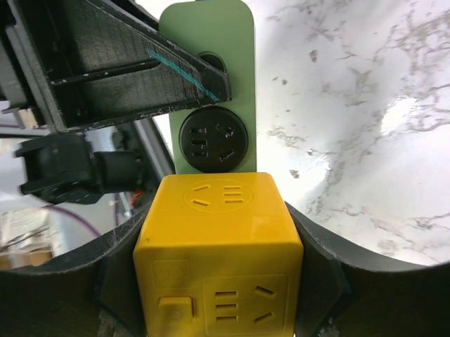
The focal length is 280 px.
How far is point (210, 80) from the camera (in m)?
0.128
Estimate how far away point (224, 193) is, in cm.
12.3
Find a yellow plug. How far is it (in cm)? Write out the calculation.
Position in the image: (218, 256)
Endpoints: (133, 254), (302, 254)
Span in the image = 302 - 133 = 169 px
True span ~ 5.5 cm
Depth = focal length * true span / span in the image = 280 * 5.5 / 169 = 9.1 cm
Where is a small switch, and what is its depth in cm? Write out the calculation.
Position in the image: (176, 309)
Endpoints: (159, 311), (192, 311)
Span in the image = 192 - 159 = 33 px
True span ~ 1.1 cm
Depth = focal length * true span / span in the image = 280 * 1.1 / 33 = 9.3 cm
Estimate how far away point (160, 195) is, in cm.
11.9
